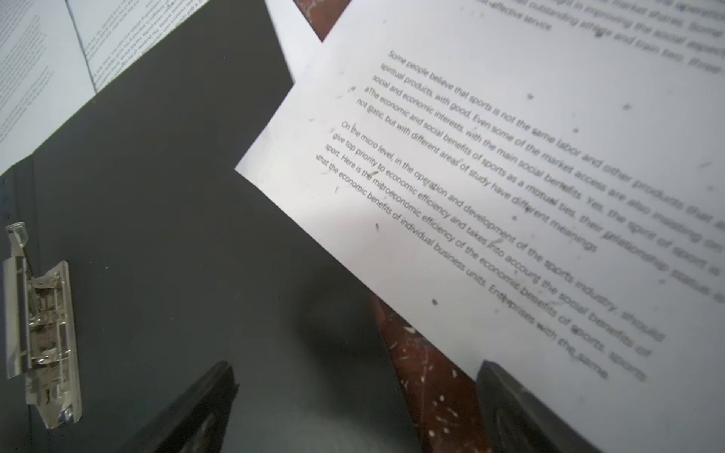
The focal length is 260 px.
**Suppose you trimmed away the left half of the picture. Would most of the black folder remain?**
no

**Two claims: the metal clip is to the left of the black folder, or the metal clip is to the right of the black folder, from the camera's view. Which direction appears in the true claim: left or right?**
left

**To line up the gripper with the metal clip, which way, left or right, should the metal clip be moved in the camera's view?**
right

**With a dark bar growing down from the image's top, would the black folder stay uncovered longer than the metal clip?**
no

